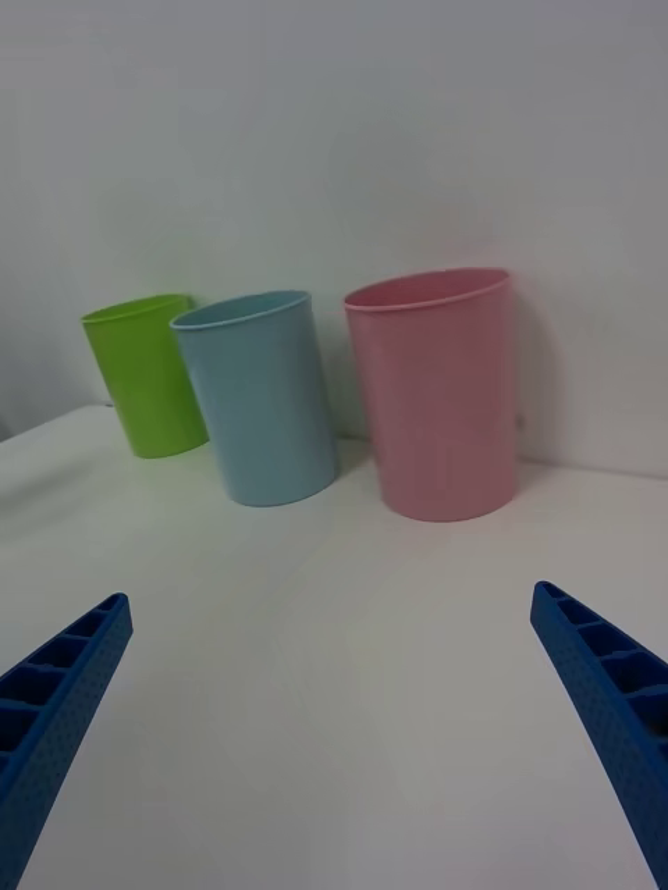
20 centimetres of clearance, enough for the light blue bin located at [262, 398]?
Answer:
yes
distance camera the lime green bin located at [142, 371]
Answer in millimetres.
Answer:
751 millimetres
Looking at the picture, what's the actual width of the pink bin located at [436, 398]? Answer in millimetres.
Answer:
142 millimetres
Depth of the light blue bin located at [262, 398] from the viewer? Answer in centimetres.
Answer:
56.4 centimetres
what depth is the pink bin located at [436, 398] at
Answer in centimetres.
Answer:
46.7 centimetres
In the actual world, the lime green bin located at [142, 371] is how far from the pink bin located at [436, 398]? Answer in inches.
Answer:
17.8 inches
